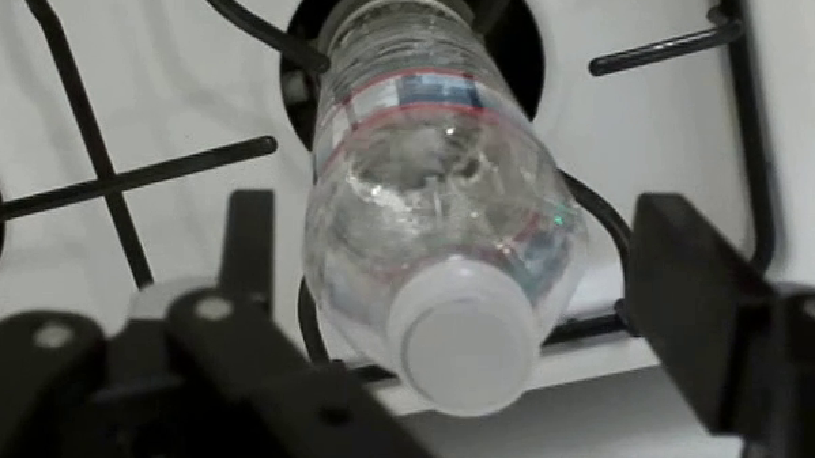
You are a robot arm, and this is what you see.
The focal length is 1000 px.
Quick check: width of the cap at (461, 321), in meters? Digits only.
0.03
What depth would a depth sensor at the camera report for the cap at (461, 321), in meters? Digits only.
0.19
